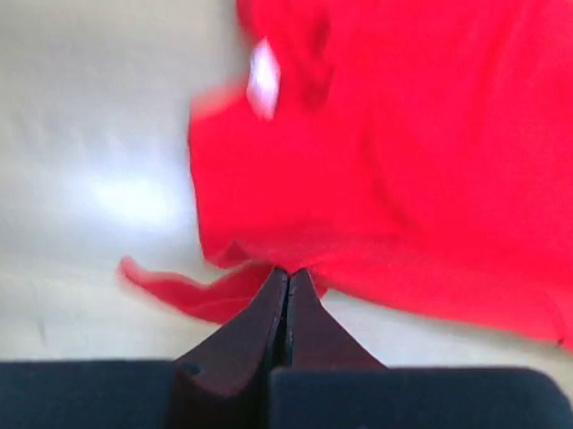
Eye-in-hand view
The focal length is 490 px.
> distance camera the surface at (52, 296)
0.337 meters
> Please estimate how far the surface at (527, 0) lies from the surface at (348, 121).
0.190 meters
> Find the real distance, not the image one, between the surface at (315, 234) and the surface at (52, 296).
0.183 meters
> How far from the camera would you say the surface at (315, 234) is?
0.347 meters
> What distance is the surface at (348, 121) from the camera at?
0.355 meters
